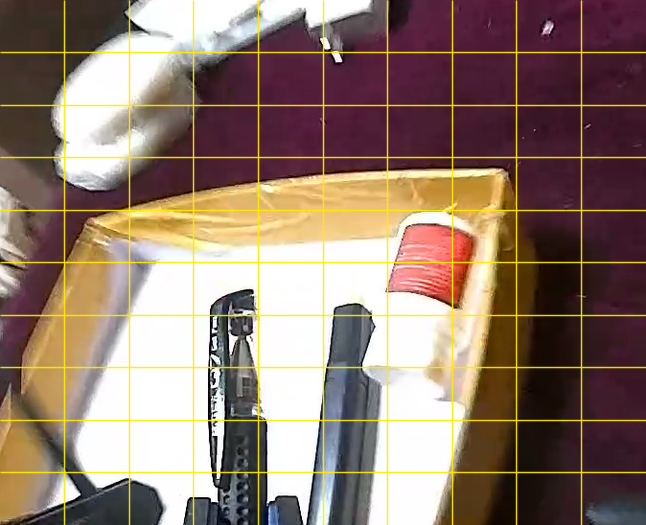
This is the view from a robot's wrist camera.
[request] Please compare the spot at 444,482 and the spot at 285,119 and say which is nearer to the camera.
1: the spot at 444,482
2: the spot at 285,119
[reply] 1: the spot at 444,482
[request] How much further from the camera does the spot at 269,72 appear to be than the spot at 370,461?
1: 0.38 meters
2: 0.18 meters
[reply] 2: 0.18 meters
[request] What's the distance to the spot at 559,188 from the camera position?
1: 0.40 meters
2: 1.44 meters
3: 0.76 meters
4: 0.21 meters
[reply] 4: 0.21 meters
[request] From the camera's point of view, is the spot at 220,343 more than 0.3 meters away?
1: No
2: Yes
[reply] 1: No
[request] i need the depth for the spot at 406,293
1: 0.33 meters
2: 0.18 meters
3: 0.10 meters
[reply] 2: 0.18 meters
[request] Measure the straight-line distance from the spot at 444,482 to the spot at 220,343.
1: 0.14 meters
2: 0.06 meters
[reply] 2: 0.06 meters
